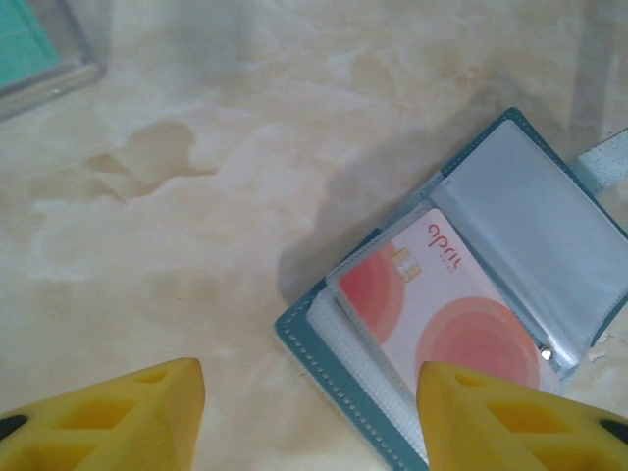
<question>How far is the spot at pixel (490, 163) from where the picture was taken, in cm?</question>
<answer>17.5</answer>
<question>If you stretched a string from the white credit card located at (442, 304) straight to the spot at pixel (360, 297), how long would it be, in cm?</question>
<answer>3.4</answer>
<question>How far off is the spot at pixel (370, 391) from the teal card located at (29, 43), in cm?</question>
<answer>16.4</answer>
<question>Calculate the distance from the spot at pixel (174, 250) to the spot at pixel (17, 89). Measure in cm.</question>
<answer>7.7</answer>
<question>Estimate how far from the lens the spot at pixel (370, 391) is. Measure in cm.</question>
<answer>13.5</answer>
<question>Using depth, how far is the spot at pixel (490, 163) from the spot at pixel (340, 436), in cm?</question>
<answer>13.2</answer>
<question>Give me the range from the camera to the teal card located at (29, 43). Measure in cm.</question>
<answer>12.7</answer>
<question>What depth would a depth sensor at the camera report for the white credit card located at (442, 304), in cm?</question>
<answer>14.8</answer>
